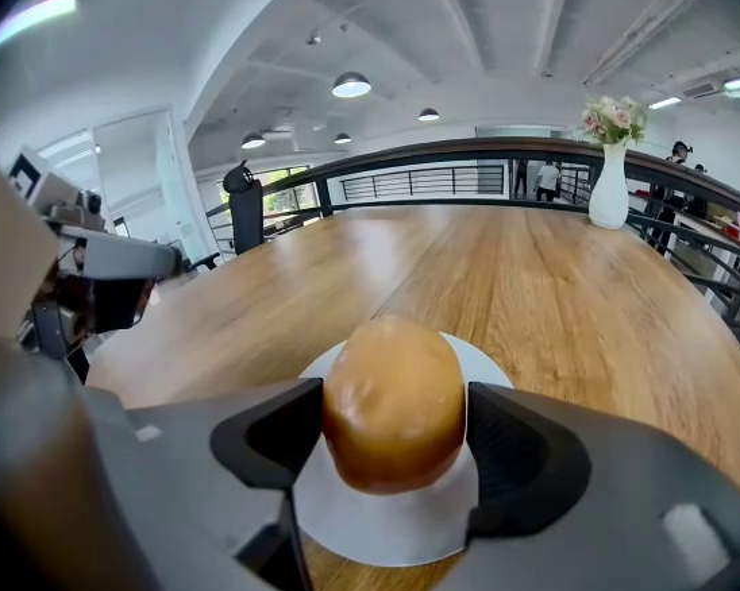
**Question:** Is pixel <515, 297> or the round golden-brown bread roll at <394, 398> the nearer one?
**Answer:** Of pixel <515, 297> and the round golden-brown bread roll at <394, 398>, the shallower in depth is the round golden-brown bread roll at <394, 398>.

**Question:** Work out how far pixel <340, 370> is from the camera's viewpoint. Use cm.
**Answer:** From the viewpoint of this photo, pixel <340, 370> is 9 centimetres away.

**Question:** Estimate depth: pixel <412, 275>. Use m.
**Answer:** Pixel <412, 275> appears at a camera distance of 0.27 metres.

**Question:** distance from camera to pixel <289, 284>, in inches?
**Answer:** Pixel <289, 284> has a depth from the camera of 13 inches.

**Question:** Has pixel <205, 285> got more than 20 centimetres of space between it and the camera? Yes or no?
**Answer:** Yes

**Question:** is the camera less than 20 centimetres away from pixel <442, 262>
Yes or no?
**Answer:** No

